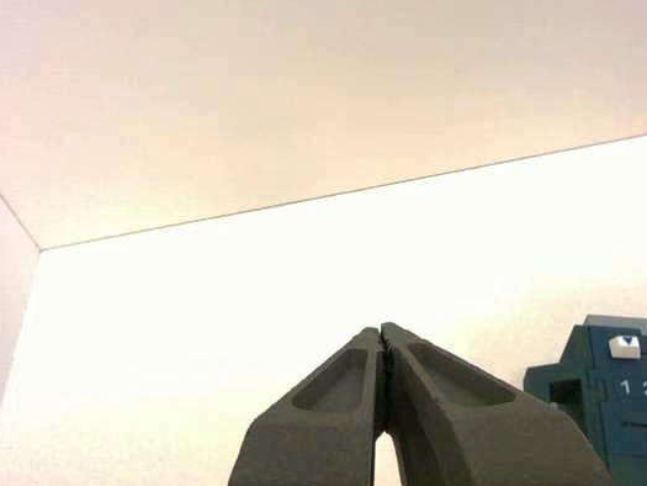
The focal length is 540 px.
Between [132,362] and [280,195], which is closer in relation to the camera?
[132,362]

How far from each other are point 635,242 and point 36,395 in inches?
24.65

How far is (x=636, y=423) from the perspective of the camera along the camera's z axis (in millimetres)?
346

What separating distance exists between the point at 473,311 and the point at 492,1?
0.983 ft

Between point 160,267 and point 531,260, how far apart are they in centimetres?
40.7

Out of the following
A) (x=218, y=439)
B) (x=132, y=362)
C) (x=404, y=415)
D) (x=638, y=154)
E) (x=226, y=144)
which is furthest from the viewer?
(x=638, y=154)

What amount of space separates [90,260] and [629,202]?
0.62m

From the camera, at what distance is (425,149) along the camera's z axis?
24.60 inches

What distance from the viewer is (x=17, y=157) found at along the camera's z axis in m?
0.56

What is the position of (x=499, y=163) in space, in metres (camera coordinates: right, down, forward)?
(0.219, -0.099, 0.657)

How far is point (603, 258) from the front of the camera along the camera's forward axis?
1.782 feet

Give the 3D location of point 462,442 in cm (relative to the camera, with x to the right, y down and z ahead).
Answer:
(2.0, 2.9, 7.6)

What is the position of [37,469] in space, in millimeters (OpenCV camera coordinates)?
(-251, 200, 471)

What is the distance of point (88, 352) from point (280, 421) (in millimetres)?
525

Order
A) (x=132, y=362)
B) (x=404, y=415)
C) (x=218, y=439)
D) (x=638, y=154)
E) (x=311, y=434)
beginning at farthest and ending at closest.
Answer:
(x=638, y=154), (x=132, y=362), (x=218, y=439), (x=404, y=415), (x=311, y=434)

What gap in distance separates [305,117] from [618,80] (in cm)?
35.6

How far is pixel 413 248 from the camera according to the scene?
22.96 inches

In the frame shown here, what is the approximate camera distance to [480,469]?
2.76 inches

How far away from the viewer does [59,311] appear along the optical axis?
0.59 meters

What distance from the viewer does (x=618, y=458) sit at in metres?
0.33

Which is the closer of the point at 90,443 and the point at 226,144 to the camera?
the point at 90,443

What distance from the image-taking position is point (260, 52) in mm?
516

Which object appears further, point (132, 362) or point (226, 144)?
point (226, 144)
